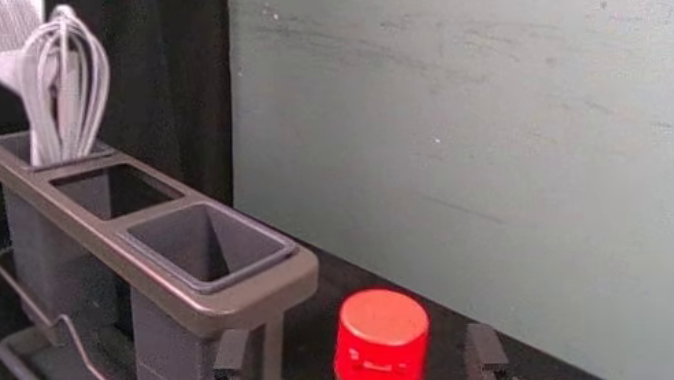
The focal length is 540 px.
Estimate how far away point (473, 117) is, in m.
0.732
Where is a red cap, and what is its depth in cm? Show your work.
Location: (384, 325)
Endpoints: (337, 339), (425, 350)
Apparent size = √((425 - 337)² + (350 - 339)²) = 89 px
Actual size ≈ 2.9 cm
Distance from the camera = focal length · actual size / apparent size = 540 · 2.9 / 89 = 17.6 cm
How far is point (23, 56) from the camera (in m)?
0.296
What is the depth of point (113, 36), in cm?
90.5
